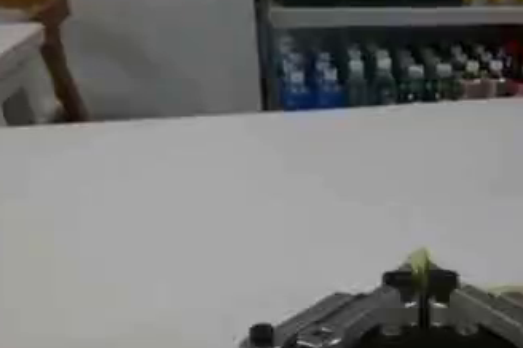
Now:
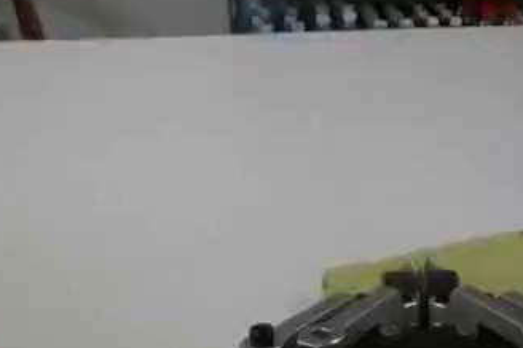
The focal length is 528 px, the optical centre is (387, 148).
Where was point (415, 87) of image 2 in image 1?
[469, 188]
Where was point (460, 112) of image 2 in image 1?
out of view
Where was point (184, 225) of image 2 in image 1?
out of view
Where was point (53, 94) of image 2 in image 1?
[35, 206]
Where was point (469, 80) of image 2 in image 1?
out of view
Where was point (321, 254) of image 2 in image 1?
out of view
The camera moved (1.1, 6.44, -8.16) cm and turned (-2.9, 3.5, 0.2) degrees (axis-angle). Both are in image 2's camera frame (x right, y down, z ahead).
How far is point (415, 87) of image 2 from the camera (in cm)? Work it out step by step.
Match in image 1: (469, 188)
Lens distortion: small
With the camera's turn undone = (469, 188) rotated by (2.9, -3.5, -0.2) degrees = (436, 161)
Parallax in y = 161 − 87 = 74 px
Pixels from centre = 161 − 148 = 13 px
Depth = (focal length × move down − pixels from centre × move ahead) / parallax = (528 × 6.44 − 13 × (-8.16)) / 74 = (3400.32 − (-106.08)) / 74 = 3506.4 / 74 = 47.4 cm
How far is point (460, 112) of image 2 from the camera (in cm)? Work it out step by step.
Match in image 1: out of view, so can't triangulate
Depth by eye ≈ 42.9 cm
